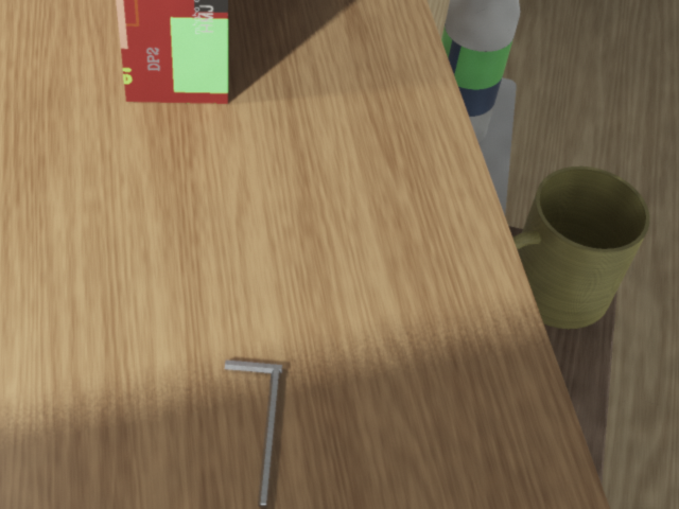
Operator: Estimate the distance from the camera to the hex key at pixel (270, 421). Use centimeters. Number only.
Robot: 42.5
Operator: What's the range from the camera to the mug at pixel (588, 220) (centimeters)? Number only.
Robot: 83.5
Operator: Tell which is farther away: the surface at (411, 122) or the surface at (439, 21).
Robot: surface at (439, 21)
